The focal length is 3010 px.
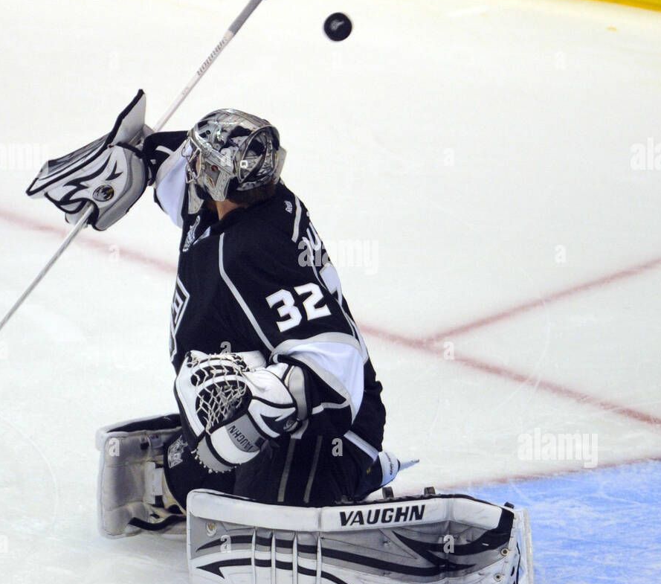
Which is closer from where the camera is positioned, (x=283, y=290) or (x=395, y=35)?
(x=283, y=290)

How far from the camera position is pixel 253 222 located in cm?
537

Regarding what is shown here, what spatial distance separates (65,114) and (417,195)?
155cm

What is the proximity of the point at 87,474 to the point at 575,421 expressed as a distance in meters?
1.37

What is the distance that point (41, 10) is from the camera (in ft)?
43.4

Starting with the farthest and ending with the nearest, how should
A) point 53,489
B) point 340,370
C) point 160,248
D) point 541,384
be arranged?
point 160,248 > point 541,384 > point 53,489 > point 340,370

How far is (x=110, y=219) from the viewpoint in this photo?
622 centimetres

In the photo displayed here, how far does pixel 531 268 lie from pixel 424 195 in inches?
48.1

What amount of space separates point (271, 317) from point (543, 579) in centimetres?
81

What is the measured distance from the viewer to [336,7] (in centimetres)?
1396

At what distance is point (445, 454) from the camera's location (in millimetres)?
6957

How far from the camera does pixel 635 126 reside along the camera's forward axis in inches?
478

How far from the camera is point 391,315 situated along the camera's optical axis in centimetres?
852

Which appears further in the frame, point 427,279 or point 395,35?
point 395,35

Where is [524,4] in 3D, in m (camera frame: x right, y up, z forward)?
(0.94, 1.40, 14.61)

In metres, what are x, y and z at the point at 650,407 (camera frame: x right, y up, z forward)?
(0.80, -0.29, 7.53)

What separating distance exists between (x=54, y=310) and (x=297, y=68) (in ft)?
14.7

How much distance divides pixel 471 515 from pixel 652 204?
5.36 meters

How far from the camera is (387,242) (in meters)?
9.62

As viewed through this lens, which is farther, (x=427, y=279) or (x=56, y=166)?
(x=427, y=279)

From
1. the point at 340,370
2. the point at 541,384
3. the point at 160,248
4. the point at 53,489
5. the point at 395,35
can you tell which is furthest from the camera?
the point at 395,35

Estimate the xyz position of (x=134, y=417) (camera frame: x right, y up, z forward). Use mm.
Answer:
(-459, -295, 7068)

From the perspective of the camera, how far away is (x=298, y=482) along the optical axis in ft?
17.9
